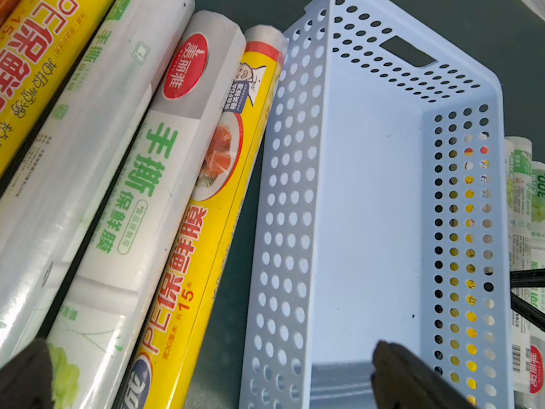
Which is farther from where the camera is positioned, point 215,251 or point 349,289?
point 349,289

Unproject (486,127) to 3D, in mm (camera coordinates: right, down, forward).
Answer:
(226, -80, 398)

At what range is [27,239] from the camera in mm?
153

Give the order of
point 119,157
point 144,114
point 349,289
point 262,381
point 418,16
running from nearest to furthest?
point 119,157
point 144,114
point 262,381
point 349,289
point 418,16

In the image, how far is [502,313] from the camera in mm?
372

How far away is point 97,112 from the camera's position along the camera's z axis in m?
0.170

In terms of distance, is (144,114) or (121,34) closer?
(121,34)

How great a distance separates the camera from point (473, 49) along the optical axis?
1.824ft

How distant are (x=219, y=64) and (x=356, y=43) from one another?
0.523ft

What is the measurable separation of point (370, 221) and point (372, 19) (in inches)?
7.41

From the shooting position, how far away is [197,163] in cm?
21.7

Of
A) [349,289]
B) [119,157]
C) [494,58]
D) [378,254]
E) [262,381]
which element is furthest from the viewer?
[494,58]

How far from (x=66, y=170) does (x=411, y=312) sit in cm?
38.5

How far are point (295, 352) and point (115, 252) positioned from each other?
0.132 metres

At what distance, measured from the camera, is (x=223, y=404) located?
0.272 m

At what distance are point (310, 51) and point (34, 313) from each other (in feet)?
0.813

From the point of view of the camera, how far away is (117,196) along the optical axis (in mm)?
188

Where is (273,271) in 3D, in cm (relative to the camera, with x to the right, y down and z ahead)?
(-0.1, 4.7, 26.6)

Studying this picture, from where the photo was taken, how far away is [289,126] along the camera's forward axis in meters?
0.274

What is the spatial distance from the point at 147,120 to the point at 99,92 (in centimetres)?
3.7

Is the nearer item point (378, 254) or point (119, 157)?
point (119, 157)

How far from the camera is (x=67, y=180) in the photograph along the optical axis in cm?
16.2

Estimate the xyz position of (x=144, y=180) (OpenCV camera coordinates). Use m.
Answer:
(-0.078, -0.014, 0.192)
